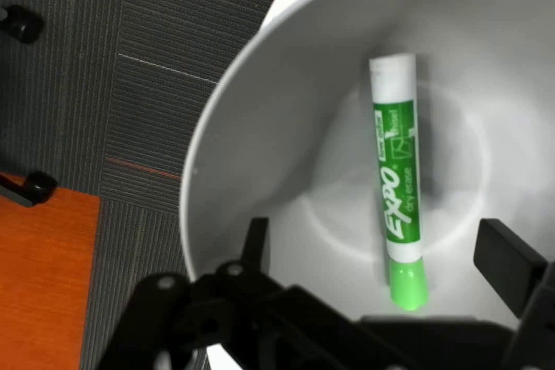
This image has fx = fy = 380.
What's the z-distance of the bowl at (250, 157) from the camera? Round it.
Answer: I'd say 16 cm.
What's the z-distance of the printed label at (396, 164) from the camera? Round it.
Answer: I'd say 16 cm.
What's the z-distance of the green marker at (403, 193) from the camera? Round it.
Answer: I'd say 17 cm.
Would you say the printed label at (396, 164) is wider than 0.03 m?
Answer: No.
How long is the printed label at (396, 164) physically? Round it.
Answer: Best guess, 6 cm.
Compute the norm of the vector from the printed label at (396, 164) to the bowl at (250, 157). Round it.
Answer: roughly 6 cm
